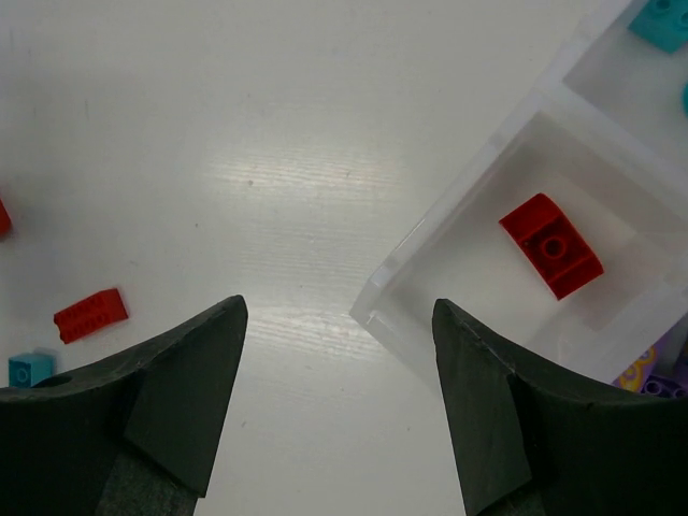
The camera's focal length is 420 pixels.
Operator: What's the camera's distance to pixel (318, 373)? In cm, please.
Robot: 34.1 centimeters.
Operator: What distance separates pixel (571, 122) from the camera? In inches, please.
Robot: 8.2 inches.
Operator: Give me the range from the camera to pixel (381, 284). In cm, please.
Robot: 24.4 centimeters.
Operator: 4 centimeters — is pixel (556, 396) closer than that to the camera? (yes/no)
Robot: No.
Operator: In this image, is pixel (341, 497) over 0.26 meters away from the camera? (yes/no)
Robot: Yes.
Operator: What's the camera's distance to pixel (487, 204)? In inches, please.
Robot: 11.7 inches.
